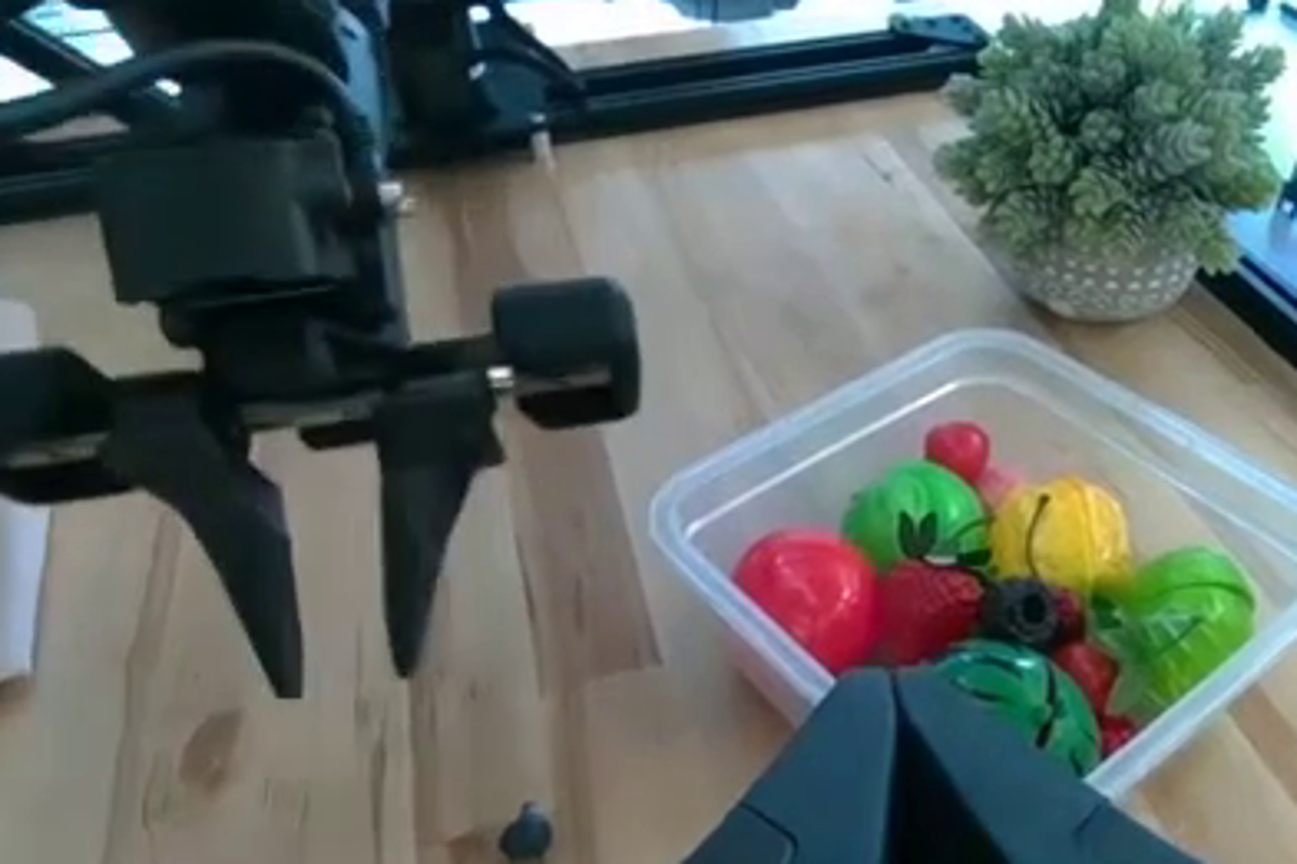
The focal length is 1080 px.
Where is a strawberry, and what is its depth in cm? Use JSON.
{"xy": [928, 597], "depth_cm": 34.9}
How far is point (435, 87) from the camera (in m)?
0.668
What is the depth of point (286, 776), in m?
0.352
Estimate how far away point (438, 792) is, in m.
0.347
